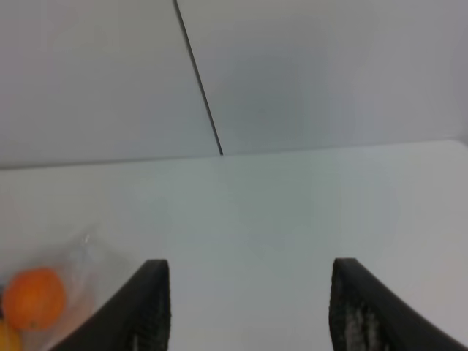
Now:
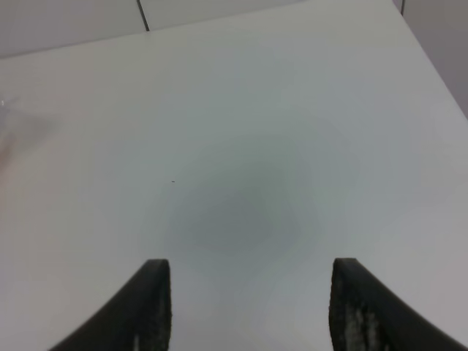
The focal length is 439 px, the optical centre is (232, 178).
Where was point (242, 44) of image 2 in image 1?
[315, 199]
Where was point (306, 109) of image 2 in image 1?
hidden
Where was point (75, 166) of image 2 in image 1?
hidden
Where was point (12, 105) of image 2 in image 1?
[95, 236]
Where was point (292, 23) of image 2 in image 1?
[368, 181]
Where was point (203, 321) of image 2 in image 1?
out of view
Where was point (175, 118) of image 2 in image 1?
[246, 289]
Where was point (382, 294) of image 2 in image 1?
on the gripper
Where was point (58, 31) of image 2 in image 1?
[140, 153]
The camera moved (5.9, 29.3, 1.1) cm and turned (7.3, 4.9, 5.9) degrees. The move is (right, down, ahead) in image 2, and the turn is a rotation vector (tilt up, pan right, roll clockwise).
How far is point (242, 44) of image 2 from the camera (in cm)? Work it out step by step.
In image 1: (315, 199)
Lens distortion: small
Corrected for the turn = (315, 199) rotated by (-7.3, -4.9, -5.9) degrees = (282, 248)
Parallax in y = 248 − 44 = 204 px
Pixels from centre = 248 − 178 = 70 px
Depth = (focal length × move down − pixels from centre × move ahead) ÷ parallax = (439 × 29.3 − 70 × 1.1) ÷ 204 = (12862.7 − 77) ÷ 204 = 12785.7 ÷ 204 = 62.7 cm
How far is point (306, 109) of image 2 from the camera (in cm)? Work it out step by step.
In image 1: hidden, so can't triangulate
Depth ≈ 51.9 cm
